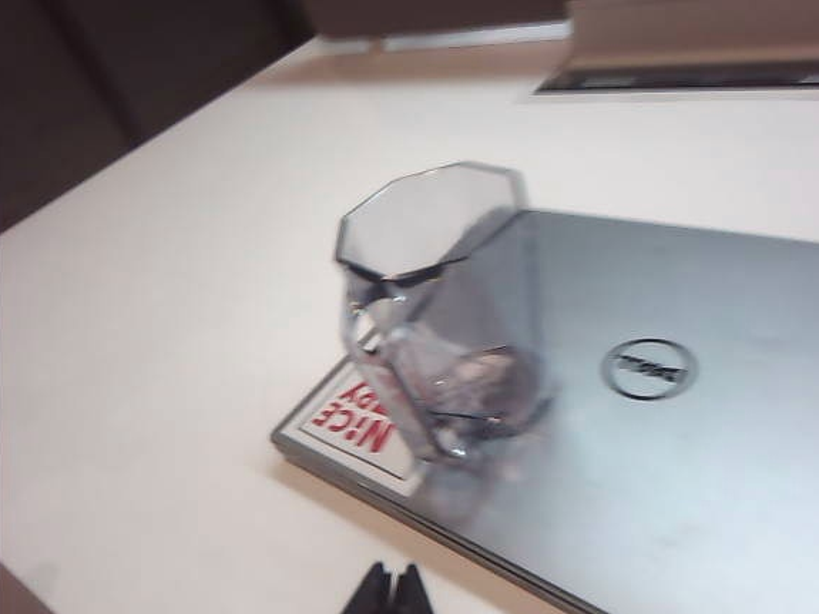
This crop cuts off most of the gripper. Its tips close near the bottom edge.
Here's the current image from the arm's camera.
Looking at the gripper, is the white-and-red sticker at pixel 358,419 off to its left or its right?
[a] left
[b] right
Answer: [a] left
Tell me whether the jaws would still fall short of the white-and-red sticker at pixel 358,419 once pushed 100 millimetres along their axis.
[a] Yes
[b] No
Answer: [a] Yes
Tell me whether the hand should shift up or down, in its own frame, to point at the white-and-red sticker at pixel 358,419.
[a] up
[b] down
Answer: [b] down
